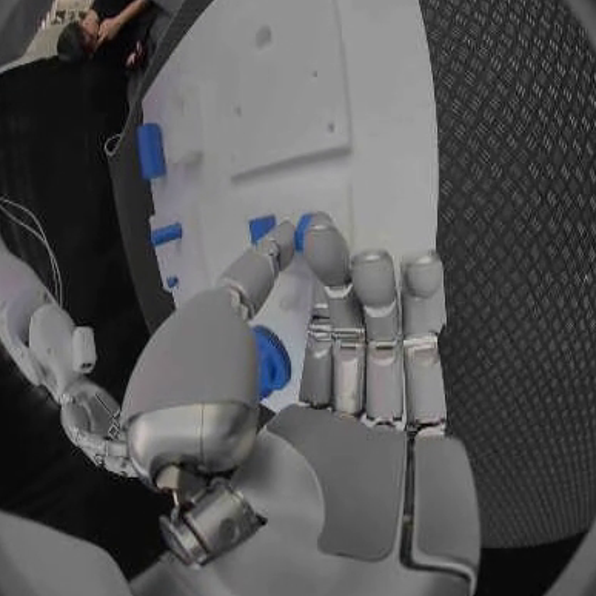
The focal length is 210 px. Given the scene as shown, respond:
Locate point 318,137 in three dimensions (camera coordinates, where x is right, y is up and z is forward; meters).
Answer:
(0.012, 0.078, 0.112)

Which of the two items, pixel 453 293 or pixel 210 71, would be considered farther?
pixel 210 71

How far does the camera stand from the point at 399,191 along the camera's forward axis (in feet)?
0.343

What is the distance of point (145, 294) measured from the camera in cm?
47.8

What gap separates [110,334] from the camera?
0.534 metres

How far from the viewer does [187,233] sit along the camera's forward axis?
0.219 m

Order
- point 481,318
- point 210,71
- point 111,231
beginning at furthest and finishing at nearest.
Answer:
point 111,231, point 210,71, point 481,318

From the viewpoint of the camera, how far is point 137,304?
59.2 cm

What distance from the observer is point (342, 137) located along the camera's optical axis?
0.344ft

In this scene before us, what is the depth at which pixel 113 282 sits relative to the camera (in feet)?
1.695

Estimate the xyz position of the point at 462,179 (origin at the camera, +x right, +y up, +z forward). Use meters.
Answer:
(0.092, 0.051, 0.087)

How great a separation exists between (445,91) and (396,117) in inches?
1.30

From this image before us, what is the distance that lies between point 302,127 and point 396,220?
2.95 inches

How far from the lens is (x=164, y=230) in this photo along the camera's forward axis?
0.203 meters

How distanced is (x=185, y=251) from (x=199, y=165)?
0.288 feet

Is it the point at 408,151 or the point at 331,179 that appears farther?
the point at 331,179

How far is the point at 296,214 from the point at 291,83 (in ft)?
0.237
